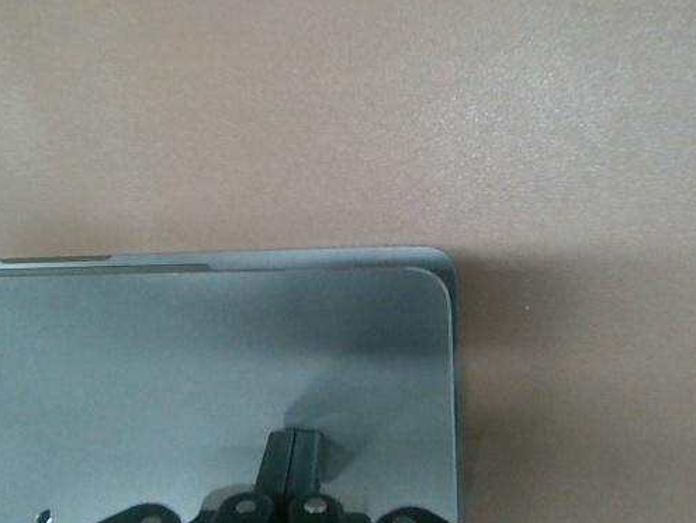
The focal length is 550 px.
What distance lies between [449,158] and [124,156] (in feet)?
0.39

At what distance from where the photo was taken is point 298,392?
17.3cm

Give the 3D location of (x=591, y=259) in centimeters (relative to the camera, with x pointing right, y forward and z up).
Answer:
(7.4, 16.6, 0.1)

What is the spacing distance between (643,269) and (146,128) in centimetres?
17.1

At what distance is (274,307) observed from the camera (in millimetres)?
172

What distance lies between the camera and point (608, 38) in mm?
159

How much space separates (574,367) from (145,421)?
0.14 m

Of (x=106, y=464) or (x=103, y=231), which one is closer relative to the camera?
(x=106, y=464)

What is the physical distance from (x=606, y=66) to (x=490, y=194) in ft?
0.16

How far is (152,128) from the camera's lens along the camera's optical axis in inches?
7.68

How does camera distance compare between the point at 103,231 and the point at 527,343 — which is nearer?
the point at 527,343

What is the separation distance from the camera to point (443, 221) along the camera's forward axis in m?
0.17

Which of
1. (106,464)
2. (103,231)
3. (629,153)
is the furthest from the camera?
(103,231)

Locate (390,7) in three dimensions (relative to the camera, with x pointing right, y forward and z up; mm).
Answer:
(13, 173, 80)

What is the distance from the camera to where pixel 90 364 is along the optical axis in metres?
0.18

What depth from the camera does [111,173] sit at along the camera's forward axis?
0.657ft

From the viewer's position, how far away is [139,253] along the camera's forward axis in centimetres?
19.9

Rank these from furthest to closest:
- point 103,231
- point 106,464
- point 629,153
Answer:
point 103,231
point 106,464
point 629,153

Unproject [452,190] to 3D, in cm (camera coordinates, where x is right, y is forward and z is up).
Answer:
(3.3, 17.3, 2.2)

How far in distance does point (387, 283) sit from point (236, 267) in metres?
0.05

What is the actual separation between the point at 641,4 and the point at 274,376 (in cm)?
15.4

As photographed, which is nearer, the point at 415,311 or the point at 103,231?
the point at 415,311

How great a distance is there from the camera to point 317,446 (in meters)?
0.15
